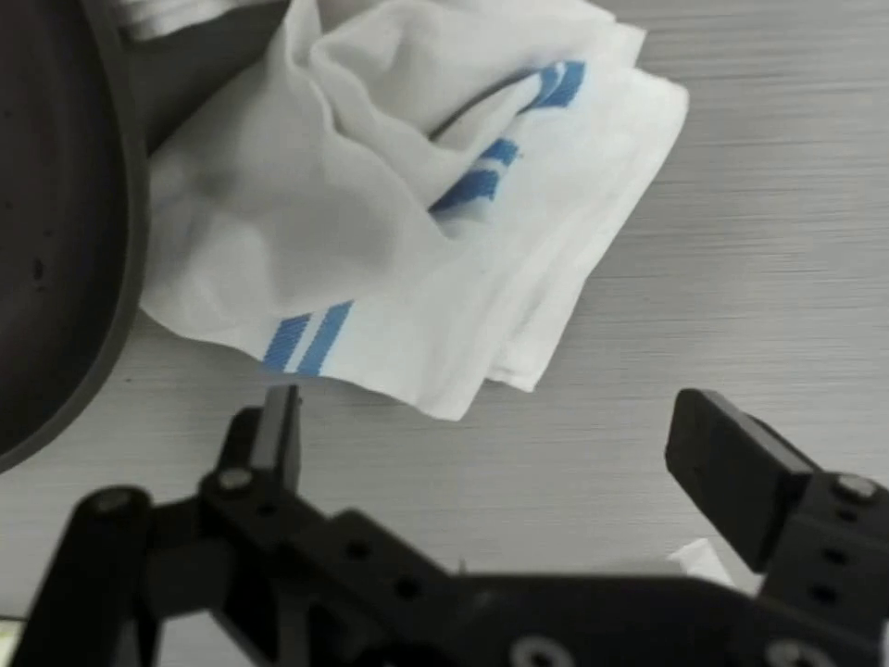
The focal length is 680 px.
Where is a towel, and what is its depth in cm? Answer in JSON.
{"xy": [401, 183], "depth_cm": 23.9}
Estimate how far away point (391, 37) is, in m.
0.23
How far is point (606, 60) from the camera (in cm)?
23.5
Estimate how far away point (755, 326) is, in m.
0.30
